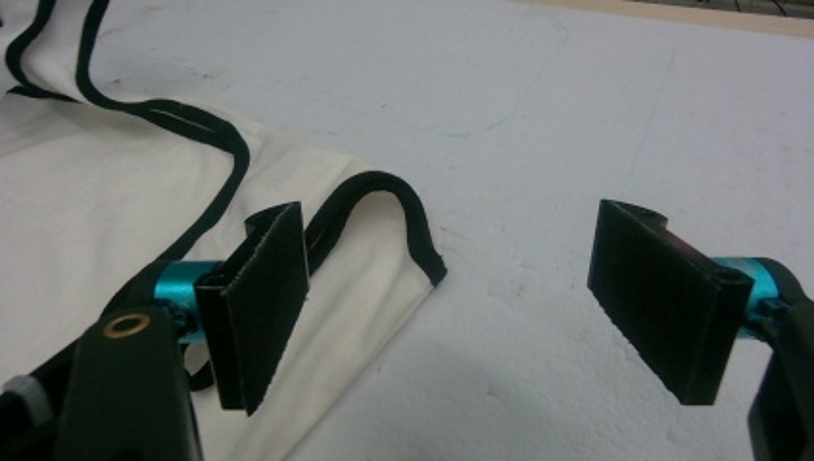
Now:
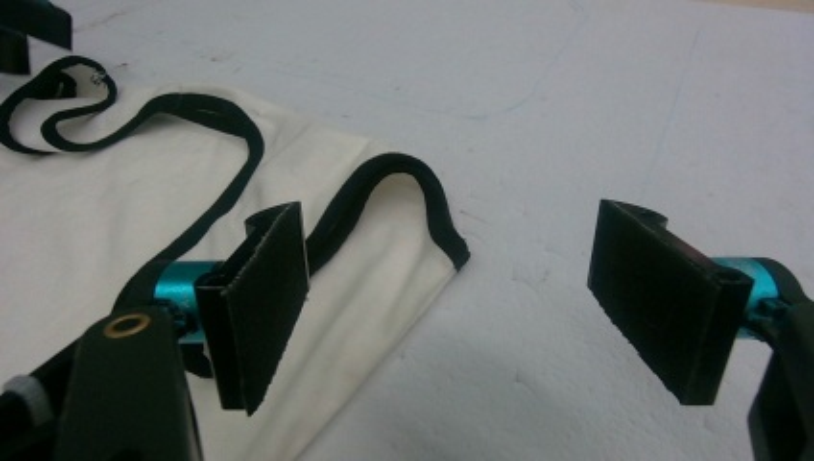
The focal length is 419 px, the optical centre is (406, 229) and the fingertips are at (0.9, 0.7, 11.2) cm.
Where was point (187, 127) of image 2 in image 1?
[176, 144]
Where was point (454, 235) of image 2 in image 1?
[431, 252]
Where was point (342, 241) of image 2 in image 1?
[324, 256]
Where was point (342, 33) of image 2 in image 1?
[331, 51]
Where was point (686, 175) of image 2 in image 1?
[659, 192]
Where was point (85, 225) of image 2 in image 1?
[74, 240]
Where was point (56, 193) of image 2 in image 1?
[46, 208]
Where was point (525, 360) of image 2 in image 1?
[498, 373]
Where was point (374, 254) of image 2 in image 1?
[354, 270]
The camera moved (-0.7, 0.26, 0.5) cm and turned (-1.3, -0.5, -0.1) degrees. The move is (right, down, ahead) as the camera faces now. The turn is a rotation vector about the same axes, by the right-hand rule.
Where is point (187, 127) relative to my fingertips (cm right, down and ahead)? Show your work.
Same point in image 1: (176, 144)
Lens distortion: small
Without the rotation = (176, 144) rotated by (1.3, 0.5, 0.1) degrees = (180, 134)
Parallax in x = 180 − 187 = -7 px, too small to triangulate
Depth by eye ≈ 25.0 cm
Right of the camera ≈ -13.2 cm
Down from the camera ≈ -6.2 cm
From the fingertips = (right, down, depth) − fingertips = (-13.2, -6.2, 25.0) − (0.9, 0.7, 11.2) = (-14.1, -6.9, 13.8) cm
Would the fingertips close on that exact spot? no
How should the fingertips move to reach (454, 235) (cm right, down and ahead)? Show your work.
Same point in image 1: (431, 252)
Lens distortion: small
Without the rotation = (431, 252) rotated by (1.3, 0.5, 0.1) degrees = (435, 243)
Parallax in x = 435 − 454 = -19 px
Pixels from centre = 435 − 406 = 29 px
Depth = (focal length × move right − pixels from centre × move ahead) / parallax = (419 × (-0.7) − 29 × 0.5) / (-19) = (-293.3 − 14.5) / (-19) = -307.8 / (-19) = 16.2 cm
Right of the camera = (x − centre x) × depth / focal length = (454 − 406) × 16.2 / 419 = 1.9 cm
Down from the camera = (y − centre y) × depth / focal length = (235 − 229) × 16.2 / 419 = 0.2 cm
From the fingertips = (right, down, depth) − fingertips = (1.9, 0.2, 16.2) − (0.9, 0.7, 11.2) = (1.0, -0.5, 5.0) cm
Would the fingertips close on that exact spot? no
